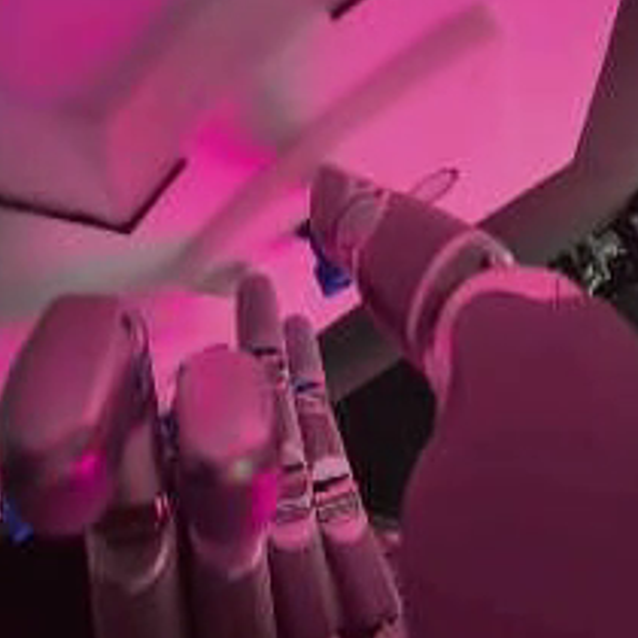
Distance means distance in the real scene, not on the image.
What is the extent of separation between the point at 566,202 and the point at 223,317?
282 mm

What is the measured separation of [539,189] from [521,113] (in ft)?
0.376

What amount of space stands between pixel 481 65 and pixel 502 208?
14.7 cm

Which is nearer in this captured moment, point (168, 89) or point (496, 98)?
point (168, 89)

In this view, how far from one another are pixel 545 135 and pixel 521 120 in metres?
0.032

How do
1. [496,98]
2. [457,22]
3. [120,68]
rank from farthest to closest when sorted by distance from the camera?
[496,98], [457,22], [120,68]

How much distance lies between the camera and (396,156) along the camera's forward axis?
5.04 inches

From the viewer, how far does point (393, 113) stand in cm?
10.8

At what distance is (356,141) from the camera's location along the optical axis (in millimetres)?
112

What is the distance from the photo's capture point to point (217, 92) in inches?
2.55

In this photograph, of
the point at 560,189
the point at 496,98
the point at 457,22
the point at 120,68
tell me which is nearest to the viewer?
the point at 120,68

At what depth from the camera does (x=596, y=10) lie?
0.100m

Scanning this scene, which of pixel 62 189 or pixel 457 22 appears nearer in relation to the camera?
pixel 62 189

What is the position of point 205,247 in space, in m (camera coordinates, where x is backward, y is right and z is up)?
(-0.126, -0.035, 0.018)

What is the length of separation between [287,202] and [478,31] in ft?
0.216

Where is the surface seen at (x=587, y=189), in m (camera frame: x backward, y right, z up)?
(-0.291, 0.219, 0.096)

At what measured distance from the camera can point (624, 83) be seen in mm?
151

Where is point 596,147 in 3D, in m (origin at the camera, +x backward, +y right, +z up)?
(-0.212, 0.168, 0.094)

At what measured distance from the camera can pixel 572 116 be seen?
0.537 feet

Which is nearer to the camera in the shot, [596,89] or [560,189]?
[596,89]

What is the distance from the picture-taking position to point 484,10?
0.091 metres

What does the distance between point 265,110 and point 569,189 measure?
0.275 metres

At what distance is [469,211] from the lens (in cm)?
21.0
